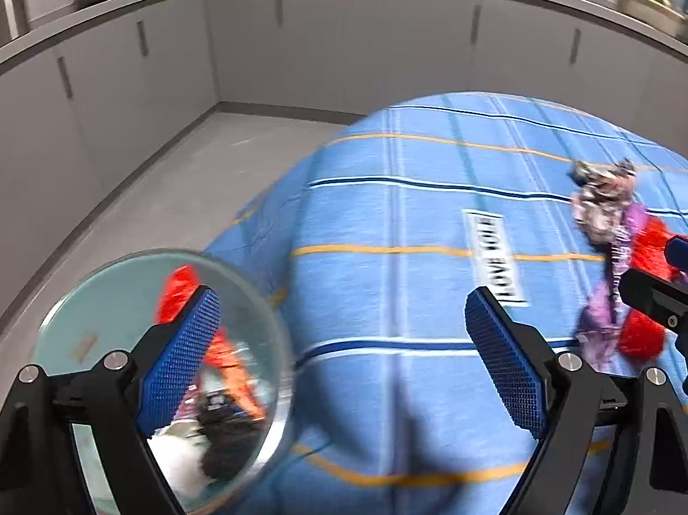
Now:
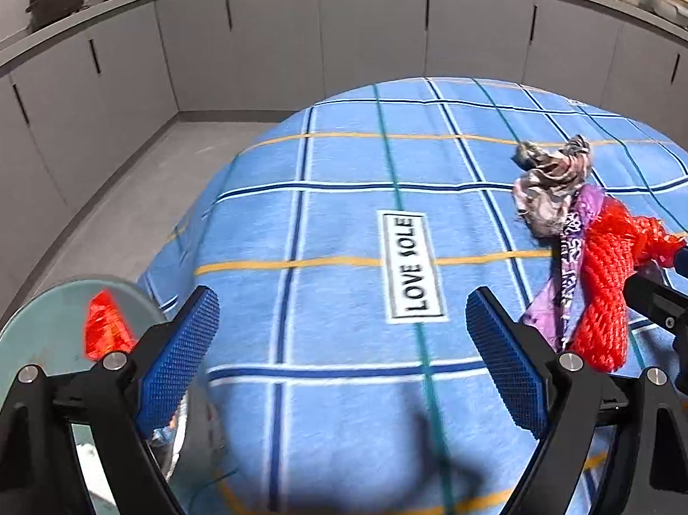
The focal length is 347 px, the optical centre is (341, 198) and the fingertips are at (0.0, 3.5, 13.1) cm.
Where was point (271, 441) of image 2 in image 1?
[389, 406]
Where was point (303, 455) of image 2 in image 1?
[421, 418]
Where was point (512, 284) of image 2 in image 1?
[573, 281]
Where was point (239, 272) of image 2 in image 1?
[343, 254]
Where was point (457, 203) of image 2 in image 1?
[526, 209]
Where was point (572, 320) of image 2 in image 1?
[622, 313]
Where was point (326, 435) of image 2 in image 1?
[441, 399]
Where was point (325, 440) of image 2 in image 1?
[439, 404]
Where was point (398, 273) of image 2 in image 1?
[485, 264]
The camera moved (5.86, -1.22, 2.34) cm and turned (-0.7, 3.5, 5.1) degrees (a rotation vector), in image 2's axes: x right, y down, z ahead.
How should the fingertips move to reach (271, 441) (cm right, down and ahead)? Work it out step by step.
Same point in image 1: (389, 406)
Lens distortion: too large to triangulate
Depth ≈ 13.2 cm
Right of the camera ≈ -3.3 cm
Down from the camera ≈ 11.5 cm
From the fingertips = (right, down, depth) - fingertips = (-3.3, 11.5, 13.2) - (0.0, 3.5, 13.1) = (-3.3, 8.0, 0.1) cm
If I closed now, would that point be between the fingertips? no
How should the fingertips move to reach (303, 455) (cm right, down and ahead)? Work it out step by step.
Same point in image 1: (421, 418)
Lens distortion: too large to triangulate
Depth ≈ 12.7 cm
Right of the camera ≈ -1.7 cm
Down from the camera ≈ 11.9 cm
From the fingertips = (right, down, depth) - fingertips = (-1.7, 11.9, 12.7) - (0.0, 3.5, 13.1) = (-1.7, 8.4, -0.4) cm
If I closed now, would that point be between the fingertips? no
